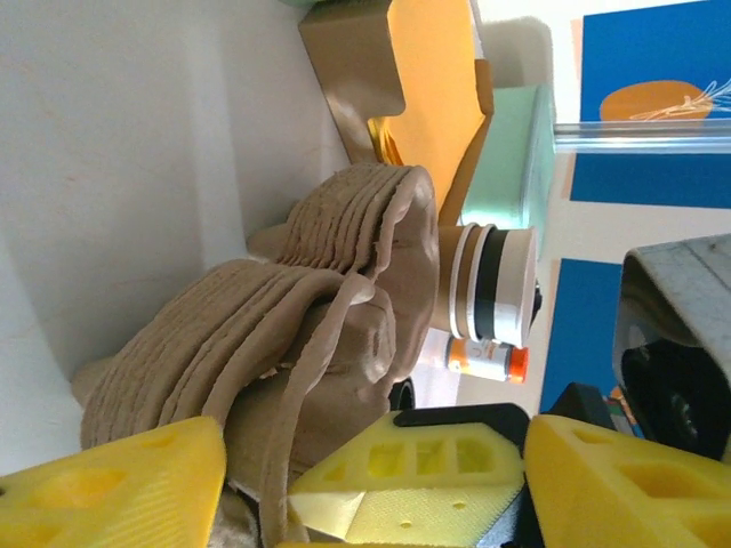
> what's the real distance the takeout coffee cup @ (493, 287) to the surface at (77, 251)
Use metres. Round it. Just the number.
0.23
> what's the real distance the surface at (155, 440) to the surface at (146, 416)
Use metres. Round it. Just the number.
0.05
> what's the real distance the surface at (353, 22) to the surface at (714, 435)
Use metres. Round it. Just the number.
0.25
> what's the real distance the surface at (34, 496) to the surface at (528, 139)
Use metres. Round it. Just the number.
0.64
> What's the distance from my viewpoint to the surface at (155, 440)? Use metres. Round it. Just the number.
0.08
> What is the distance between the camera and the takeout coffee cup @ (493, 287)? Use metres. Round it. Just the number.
0.29
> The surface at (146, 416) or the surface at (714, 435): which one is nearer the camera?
surface at (714, 435)
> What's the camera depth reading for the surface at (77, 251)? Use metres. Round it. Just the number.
0.17
